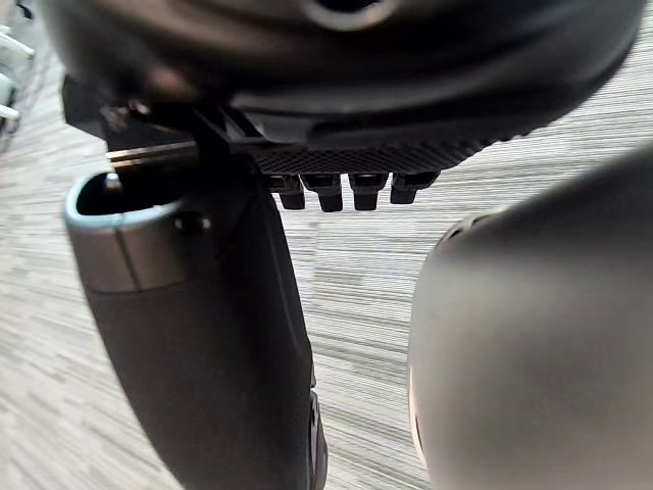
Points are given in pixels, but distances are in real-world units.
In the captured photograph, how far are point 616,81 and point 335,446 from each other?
824 millimetres

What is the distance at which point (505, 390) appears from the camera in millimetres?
65

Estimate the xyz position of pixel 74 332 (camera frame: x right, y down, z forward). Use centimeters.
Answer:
(-89.5, 28.3, 104.9)

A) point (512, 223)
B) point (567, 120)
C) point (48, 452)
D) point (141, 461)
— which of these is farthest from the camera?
point (48, 452)

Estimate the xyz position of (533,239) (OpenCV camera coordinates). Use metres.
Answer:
(0.049, -0.003, 0.075)

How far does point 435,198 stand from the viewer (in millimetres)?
605

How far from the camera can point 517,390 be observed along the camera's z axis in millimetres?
64

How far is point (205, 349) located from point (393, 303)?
0.583 metres

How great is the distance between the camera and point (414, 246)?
60.8 centimetres

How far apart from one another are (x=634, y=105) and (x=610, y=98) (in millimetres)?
35

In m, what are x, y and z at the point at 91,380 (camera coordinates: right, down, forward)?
(-0.776, 0.415, 0.970)

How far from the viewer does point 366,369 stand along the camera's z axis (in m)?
0.609

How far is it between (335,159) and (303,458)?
0.071 meters

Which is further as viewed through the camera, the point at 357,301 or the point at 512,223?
the point at 357,301

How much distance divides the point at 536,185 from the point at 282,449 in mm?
605

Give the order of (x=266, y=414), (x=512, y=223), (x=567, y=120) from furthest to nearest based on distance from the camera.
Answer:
1. (x=567, y=120)
2. (x=512, y=223)
3. (x=266, y=414)

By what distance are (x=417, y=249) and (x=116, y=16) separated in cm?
60.0

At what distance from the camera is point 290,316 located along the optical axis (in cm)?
6.8

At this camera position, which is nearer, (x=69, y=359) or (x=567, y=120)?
(x=567, y=120)

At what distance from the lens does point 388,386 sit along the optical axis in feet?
1.923

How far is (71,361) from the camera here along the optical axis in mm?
1029

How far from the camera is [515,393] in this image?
6.4 cm

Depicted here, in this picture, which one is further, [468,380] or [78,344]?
[78,344]
